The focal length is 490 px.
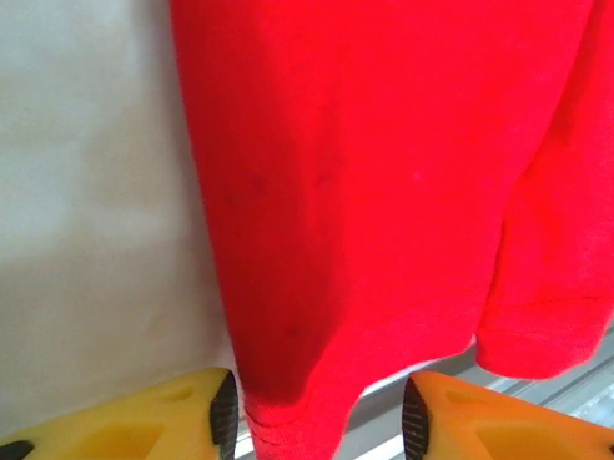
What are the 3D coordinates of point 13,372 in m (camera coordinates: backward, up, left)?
(-0.075, -0.022, 0.045)

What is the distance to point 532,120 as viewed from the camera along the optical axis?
105 mm

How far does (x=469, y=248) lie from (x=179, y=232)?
0.067 metres

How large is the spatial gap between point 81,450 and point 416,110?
7.7 cm

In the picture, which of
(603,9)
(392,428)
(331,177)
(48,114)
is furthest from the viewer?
(392,428)

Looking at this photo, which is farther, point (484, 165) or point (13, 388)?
point (484, 165)

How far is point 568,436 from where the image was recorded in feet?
0.219

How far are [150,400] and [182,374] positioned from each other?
1.7cm

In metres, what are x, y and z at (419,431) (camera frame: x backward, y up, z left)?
(-0.084, -0.034, -0.019)

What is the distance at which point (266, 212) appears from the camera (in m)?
0.077

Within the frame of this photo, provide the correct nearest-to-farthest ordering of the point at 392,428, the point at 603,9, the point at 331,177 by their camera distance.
the point at 331,177 < the point at 603,9 < the point at 392,428

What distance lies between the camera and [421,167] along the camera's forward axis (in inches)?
3.85

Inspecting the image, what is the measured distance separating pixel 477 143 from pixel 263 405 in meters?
0.068

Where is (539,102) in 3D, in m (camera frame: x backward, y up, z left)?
(-0.104, 0.028, -0.050)

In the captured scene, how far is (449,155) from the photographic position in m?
0.100

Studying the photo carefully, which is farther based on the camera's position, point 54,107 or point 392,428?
point 392,428

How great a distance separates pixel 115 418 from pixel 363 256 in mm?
51

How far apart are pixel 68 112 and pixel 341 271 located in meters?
0.053

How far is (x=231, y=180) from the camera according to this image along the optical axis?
2.86 inches

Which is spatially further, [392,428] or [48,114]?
[392,428]

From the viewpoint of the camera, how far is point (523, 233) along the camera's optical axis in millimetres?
127

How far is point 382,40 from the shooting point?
0.077m

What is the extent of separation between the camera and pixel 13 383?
76 mm
